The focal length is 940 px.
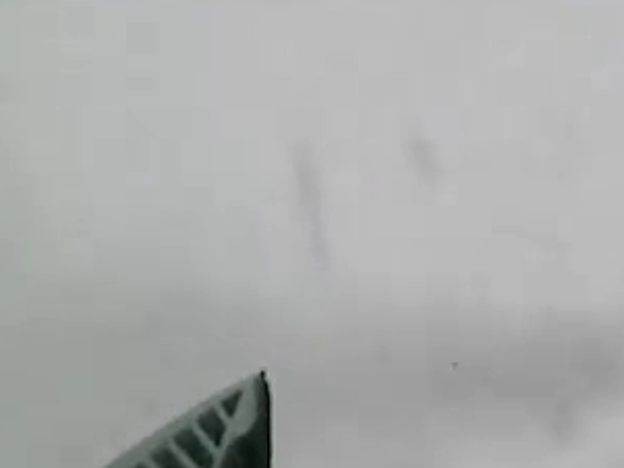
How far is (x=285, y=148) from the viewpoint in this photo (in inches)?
5.09

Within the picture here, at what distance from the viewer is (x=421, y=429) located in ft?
0.443

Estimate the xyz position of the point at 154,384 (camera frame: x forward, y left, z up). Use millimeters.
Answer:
(139, 23, -22)

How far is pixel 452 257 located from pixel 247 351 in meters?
0.032

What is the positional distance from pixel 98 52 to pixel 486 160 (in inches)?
2.17

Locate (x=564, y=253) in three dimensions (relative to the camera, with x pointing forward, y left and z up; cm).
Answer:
(12.7, -3.4, -0.3)

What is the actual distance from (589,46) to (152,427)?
8.2cm

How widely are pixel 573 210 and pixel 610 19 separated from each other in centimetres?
2.5

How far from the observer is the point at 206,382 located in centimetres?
13.8

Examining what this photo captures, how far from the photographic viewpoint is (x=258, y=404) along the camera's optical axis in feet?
0.380

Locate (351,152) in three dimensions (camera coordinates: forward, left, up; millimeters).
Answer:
(128, -5, 11)

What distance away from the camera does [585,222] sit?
0.414 feet

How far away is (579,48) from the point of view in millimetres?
122

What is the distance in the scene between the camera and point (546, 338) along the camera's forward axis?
0.427ft

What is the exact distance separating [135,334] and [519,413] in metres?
0.056

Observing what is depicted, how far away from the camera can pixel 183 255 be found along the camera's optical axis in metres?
0.134

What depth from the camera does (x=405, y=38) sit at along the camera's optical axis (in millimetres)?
124
